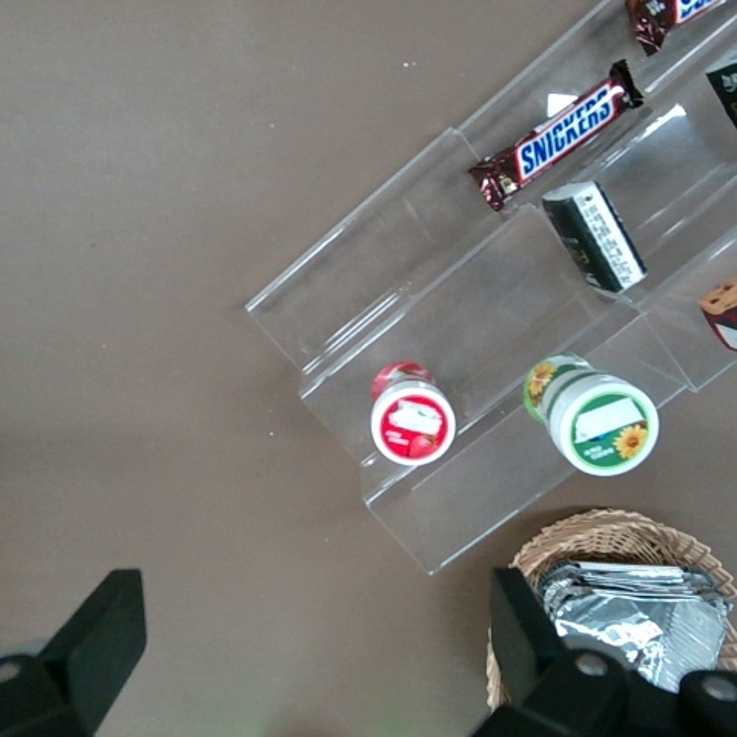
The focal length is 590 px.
If this image is rotated 90 degrees counterclockwise, would the red-based bottle located at 409,415 end up below or above the gripper?
above
To set a cup at the far left of the pair in the image, next to which object should it go, the green gum or the red-based bottle located at 409,415?
the red-based bottle
Pushing it away from the image centre, which direction does the green gum go: right or left?
right
